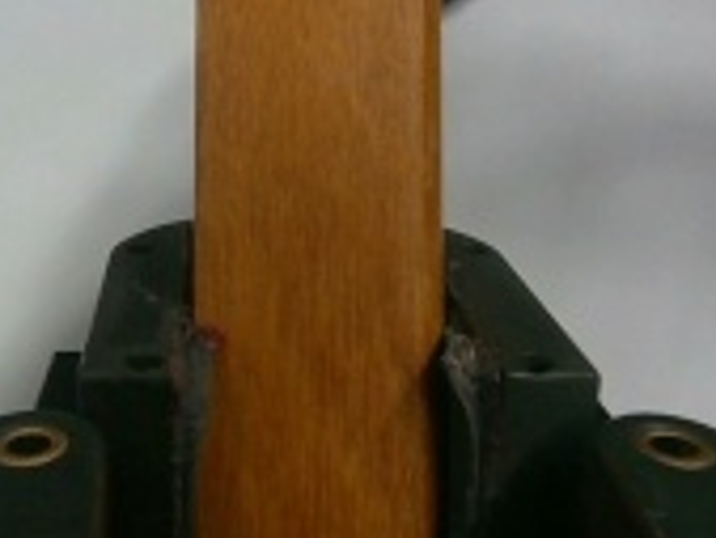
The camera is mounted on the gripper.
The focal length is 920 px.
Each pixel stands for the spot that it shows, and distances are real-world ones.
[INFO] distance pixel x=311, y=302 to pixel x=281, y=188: 0.01 meters
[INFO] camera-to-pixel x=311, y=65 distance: 0.09 meters
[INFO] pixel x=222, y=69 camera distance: 0.09 meters
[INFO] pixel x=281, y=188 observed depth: 0.09 meters
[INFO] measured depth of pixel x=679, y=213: 0.34 meters
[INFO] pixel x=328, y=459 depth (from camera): 0.09 meters
